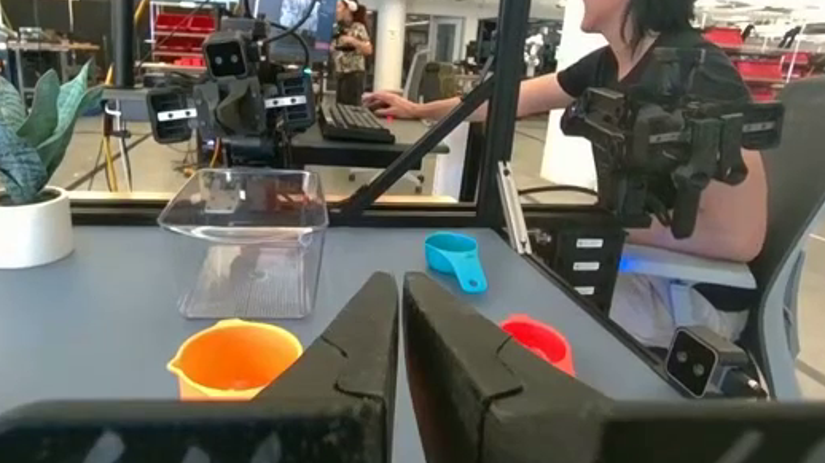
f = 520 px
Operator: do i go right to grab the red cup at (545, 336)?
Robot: Yes.
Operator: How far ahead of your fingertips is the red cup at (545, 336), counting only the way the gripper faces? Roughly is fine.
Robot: 28 cm.
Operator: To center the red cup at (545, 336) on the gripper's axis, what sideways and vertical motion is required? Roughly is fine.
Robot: 16 cm to the right, 20 cm down.
